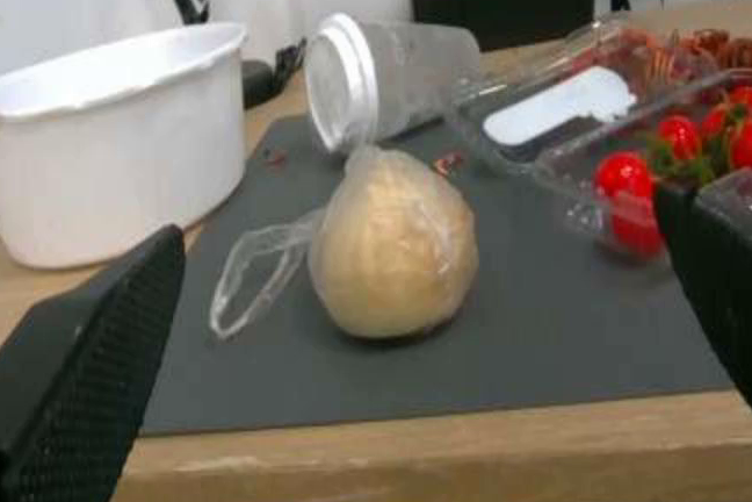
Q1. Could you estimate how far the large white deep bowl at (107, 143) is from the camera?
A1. approximately 36.2 centimeters

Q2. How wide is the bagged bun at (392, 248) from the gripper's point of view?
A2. approximately 7.3 centimeters

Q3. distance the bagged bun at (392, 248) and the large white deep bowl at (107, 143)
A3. approximately 21.3 centimeters

